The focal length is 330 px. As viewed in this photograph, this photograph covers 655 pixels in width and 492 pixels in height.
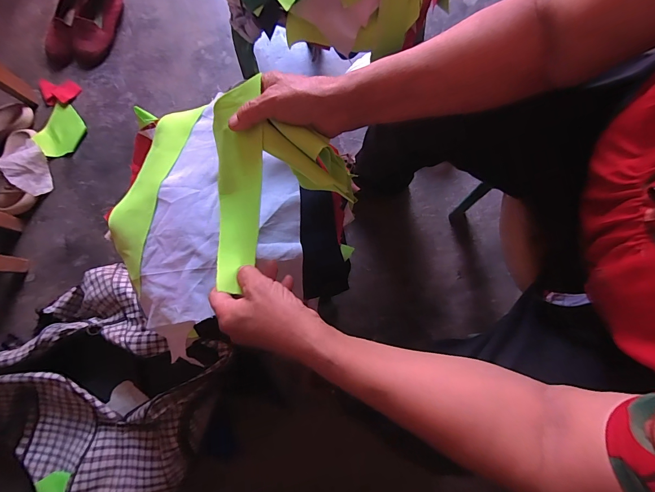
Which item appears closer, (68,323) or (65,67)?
(68,323)

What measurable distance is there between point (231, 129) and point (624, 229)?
35.2cm

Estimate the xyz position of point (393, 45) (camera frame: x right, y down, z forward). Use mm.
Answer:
(84, -256, 426)

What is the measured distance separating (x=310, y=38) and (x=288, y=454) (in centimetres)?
73.3

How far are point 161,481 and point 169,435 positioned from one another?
0.090 metres

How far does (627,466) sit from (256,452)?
0.657 m

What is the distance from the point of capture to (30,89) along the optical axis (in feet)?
2.828

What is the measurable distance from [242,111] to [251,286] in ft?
0.555

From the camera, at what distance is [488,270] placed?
736 millimetres

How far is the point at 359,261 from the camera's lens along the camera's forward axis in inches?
29.95

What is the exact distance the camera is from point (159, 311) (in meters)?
0.442

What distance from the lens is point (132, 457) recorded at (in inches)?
24.99

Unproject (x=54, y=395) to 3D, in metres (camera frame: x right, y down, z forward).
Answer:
(-0.538, 0.294, 0.657)

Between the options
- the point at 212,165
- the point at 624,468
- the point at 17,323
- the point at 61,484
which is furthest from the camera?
the point at 17,323

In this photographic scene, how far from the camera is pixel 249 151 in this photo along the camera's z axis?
339mm

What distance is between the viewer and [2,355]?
2.089 feet

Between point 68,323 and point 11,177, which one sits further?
point 11,177

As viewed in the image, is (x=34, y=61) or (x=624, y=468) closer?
(x=624, y=468)

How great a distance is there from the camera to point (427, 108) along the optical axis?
33.2cm

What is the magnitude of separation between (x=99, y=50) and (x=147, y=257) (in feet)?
2.548

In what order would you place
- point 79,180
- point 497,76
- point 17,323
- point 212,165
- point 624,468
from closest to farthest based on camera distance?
point 624,468 → point 497,76 → point 212,165 → point 17,323 → point 79,180

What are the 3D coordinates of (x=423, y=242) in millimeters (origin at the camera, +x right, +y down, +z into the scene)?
(220, -7, 761)

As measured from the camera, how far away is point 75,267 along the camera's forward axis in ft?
2.573
